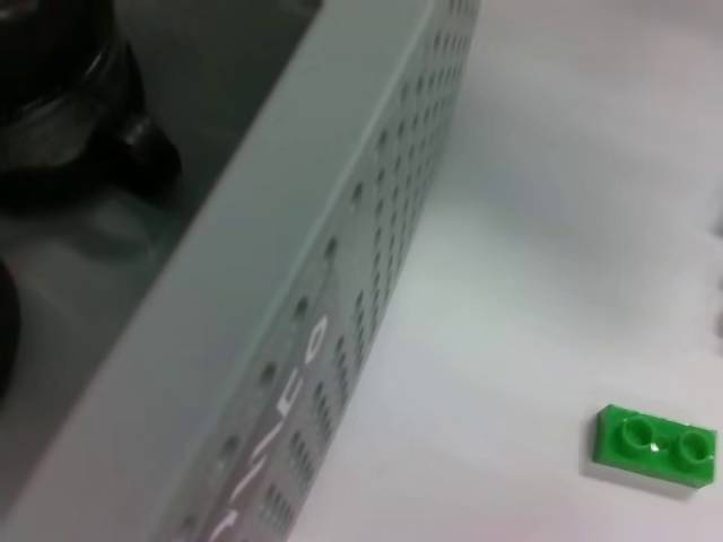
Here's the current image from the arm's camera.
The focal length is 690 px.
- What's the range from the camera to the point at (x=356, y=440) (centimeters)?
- About 20.6 centimeters from the camera.
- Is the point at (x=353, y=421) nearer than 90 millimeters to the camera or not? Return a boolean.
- false
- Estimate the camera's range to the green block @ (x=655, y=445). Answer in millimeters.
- Estimated at 196 millimeters.
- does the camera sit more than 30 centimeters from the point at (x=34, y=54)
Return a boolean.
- false
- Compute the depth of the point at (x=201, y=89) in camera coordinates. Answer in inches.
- Approximately 10.1 inches.
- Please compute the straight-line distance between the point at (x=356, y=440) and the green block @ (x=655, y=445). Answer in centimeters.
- Roughly 8.5 centimeters.
